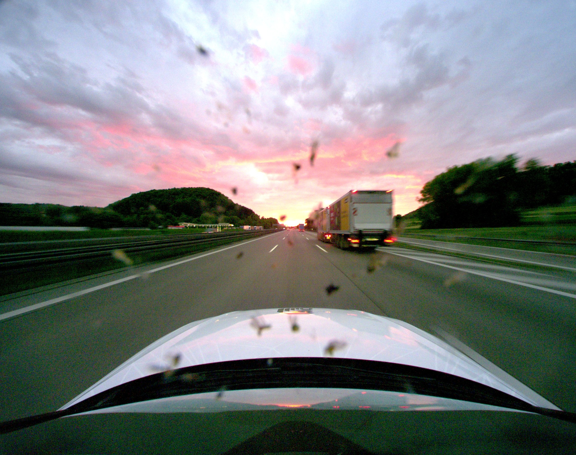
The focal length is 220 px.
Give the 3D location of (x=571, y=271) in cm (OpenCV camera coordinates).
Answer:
(976, 155, 754)

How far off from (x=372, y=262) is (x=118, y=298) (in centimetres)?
909

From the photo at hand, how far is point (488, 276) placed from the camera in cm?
671

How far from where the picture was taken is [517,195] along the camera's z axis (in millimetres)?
52126

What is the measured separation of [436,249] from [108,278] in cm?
1905

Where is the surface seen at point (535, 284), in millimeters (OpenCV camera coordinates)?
(6507, 1533, 5759)

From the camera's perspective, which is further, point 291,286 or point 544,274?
point 544,274

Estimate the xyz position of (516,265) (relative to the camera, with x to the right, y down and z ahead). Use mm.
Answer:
(8925, 1524, 8562)

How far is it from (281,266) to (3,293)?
7.40m

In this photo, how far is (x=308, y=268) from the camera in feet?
27.7

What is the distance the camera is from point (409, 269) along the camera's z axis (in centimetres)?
837

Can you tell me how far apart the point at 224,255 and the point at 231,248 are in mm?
4786

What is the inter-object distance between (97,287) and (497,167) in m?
75.0

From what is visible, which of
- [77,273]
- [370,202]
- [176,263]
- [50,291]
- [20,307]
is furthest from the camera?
[370,202]

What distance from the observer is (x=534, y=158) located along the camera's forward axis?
47458 millimetres

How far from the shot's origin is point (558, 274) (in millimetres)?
6958

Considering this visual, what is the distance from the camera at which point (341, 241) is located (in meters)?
15.7

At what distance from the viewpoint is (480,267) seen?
8374 millimetres

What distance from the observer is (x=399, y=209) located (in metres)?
11.8

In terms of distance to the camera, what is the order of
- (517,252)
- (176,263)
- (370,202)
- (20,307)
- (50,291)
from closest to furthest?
1. (20,307)
2. (50,291)
3. (176,263)
4. (370,202)
5. (517,252)

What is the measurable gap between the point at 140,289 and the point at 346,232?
1115 cm

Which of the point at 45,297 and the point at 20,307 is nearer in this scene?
the point at 20,307
